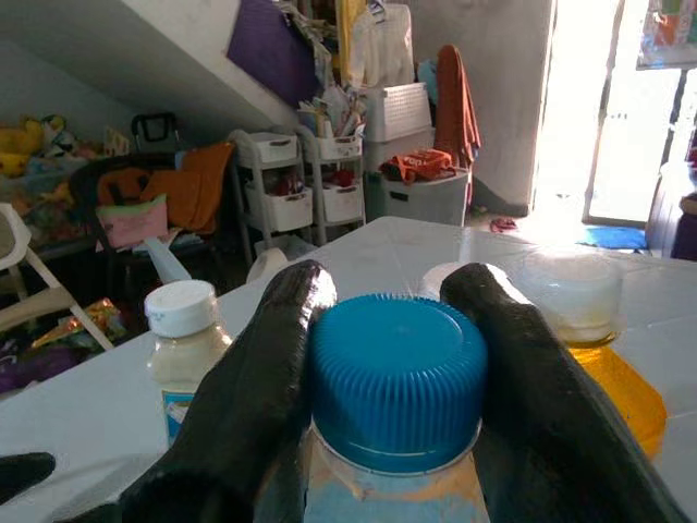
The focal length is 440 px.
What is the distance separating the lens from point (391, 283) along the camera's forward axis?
1.902 ft

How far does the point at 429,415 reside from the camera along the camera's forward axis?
0.063 metres

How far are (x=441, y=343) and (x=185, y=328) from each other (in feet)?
0.703

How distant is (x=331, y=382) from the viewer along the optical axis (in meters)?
0.066

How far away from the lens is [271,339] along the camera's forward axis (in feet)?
0.226

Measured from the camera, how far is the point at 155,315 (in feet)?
0.801

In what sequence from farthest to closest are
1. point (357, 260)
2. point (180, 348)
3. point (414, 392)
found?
1. point (357, 260)
2. point (180, 348)
3. point (414, 392)

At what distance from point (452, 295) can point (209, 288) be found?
0.706 feet

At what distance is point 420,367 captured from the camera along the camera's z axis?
65 millimetres

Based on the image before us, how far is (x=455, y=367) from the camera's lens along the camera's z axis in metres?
0.065

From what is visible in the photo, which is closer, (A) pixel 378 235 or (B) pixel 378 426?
(B) pixel 378 426

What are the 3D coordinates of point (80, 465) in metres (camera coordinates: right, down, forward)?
(-0.201, 0.157, 0.328)

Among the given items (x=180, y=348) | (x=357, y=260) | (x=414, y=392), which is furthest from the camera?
(x=357, y=260)

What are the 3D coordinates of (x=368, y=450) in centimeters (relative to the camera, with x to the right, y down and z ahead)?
(0.3, 2.9, 6.6)

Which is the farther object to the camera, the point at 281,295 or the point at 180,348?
the point at 180,348

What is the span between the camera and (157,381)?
0.251 meters

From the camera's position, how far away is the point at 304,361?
6.7 centimetres

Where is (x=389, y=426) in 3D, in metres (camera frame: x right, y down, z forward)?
(0.006, 0.025, 0.064)
